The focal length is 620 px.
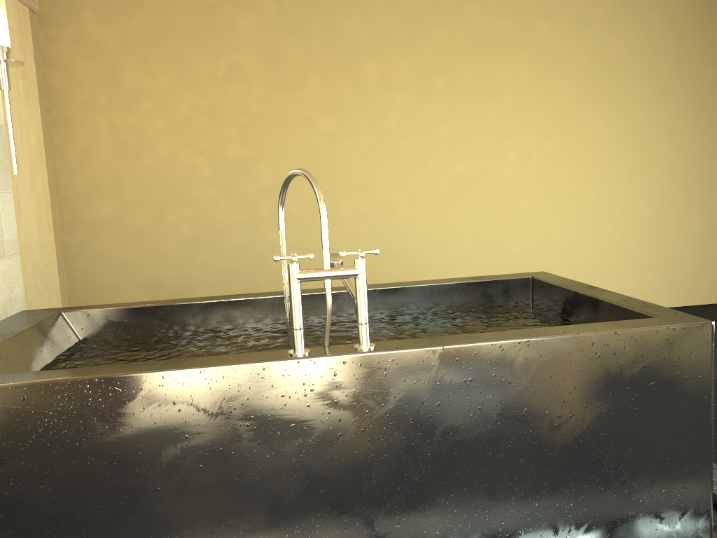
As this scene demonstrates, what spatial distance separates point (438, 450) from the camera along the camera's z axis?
61.8 inches

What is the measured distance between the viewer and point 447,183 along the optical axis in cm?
493

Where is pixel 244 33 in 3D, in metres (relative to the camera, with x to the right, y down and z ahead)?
(-0.85, -1.68, 4.61)

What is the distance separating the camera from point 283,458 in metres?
1.52

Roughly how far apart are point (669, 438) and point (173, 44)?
4.18 m

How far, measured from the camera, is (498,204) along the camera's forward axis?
5001 millimetres

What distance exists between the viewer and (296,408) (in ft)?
4.96

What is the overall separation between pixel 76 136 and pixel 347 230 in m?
2.11

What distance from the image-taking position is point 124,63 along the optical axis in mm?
4534

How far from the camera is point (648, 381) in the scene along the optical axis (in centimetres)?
162

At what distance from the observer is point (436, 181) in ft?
16.1

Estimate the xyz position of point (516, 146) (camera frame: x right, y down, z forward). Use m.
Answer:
(1.26, -0.90, 4.97)

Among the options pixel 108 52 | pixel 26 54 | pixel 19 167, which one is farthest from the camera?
pixel 108 52

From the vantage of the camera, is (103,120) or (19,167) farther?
(103,120)

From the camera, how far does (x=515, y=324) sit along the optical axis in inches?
87.5

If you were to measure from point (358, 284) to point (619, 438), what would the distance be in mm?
801

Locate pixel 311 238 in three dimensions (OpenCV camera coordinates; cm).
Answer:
(-37, -16, 484)

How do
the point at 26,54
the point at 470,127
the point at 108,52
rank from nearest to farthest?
the point at 26,54 → the point at 108,52 → the point at 470,127

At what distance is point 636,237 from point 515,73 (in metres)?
1.69

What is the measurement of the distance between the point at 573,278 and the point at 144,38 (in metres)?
3.84

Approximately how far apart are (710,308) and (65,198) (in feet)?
17.0

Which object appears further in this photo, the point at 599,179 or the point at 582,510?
the point at 599,179
